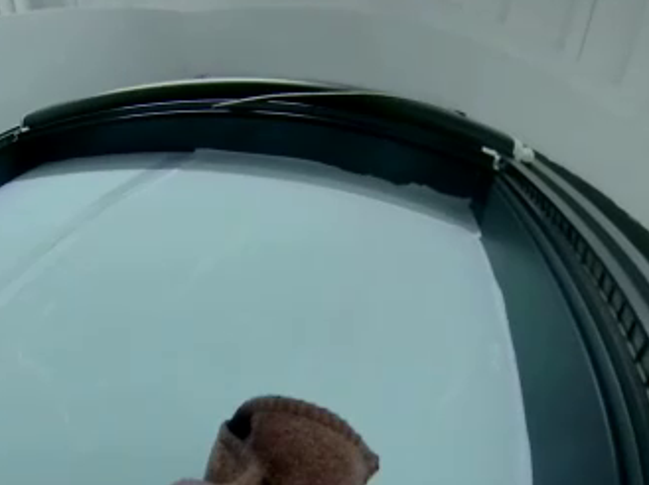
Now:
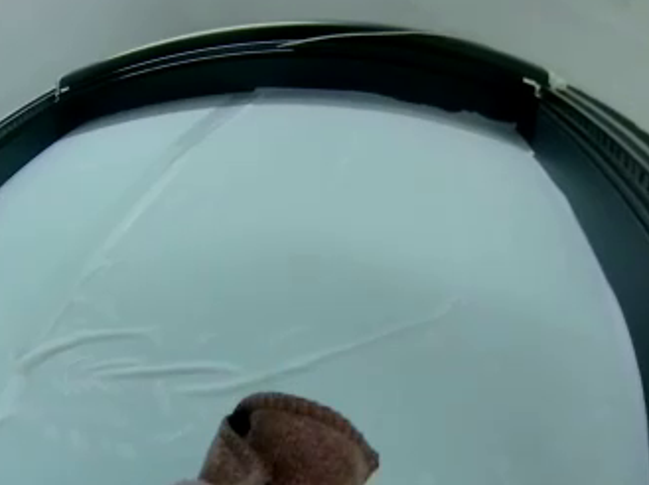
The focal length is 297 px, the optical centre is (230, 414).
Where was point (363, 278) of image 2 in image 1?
[136, 441]
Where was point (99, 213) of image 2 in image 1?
out of view
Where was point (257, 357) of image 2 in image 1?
out of view
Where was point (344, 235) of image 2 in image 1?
[149, 372]
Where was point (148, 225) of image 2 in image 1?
out of view
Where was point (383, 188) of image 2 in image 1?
[241, 298]
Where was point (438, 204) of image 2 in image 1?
[303, 321]
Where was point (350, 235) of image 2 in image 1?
[156, 373]
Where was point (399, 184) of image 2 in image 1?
[266, 291]
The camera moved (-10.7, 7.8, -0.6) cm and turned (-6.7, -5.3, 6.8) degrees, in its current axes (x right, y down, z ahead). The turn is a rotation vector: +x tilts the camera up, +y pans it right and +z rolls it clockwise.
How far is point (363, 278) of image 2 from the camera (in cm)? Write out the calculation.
Match in image 1: (136, 441)
Lens distortion: too large to triangulate
Estimated depth ≈ 15.3 cm
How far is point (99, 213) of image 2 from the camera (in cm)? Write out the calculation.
Match in image 1: out of view, so can't triangulate
Estimated depth ≈ 23.5 cm
